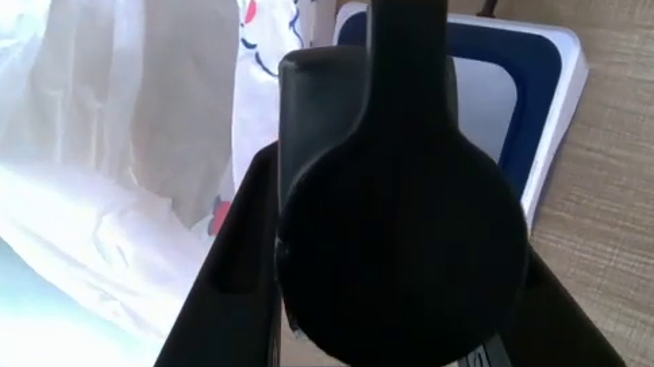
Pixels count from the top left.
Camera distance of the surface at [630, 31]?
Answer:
approximately 17.7 cm
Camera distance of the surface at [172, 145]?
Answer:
approximately 30.6 cm
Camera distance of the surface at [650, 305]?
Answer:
approximately 17.6 cm
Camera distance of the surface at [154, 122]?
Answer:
approximately 31.0 cm
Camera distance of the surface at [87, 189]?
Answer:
approximately 29.9 cm
